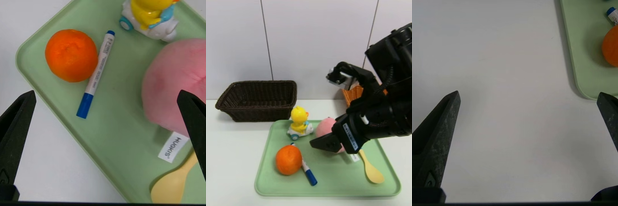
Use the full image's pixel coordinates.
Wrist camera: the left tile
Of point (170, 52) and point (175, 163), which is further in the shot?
point (175, 163)

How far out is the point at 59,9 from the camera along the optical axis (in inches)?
12.60

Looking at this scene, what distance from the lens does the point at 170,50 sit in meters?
0.228

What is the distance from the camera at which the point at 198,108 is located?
0.101 metres

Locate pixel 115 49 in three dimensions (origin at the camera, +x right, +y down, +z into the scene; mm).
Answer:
(19, -87, 304)

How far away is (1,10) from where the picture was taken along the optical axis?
324 mm

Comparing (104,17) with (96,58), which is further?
(104,17)

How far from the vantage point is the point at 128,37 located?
1.004ft

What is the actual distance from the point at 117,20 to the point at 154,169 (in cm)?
24.4

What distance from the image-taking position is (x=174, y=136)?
0.785ft

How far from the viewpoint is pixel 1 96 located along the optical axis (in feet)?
1.000

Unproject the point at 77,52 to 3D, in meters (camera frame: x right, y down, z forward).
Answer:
(-0.032, -0.064, 0.232)

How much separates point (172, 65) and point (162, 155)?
0.116 m

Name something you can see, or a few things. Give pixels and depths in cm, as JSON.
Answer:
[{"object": "plush peach", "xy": [194, 85], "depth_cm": 21.1}, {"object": "marker", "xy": [96, 75], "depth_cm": 28.5}]

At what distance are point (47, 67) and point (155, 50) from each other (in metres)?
0.177

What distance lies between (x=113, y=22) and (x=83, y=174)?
249 millimetres

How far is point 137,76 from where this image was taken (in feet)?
0.976

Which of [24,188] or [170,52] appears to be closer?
[170,52]
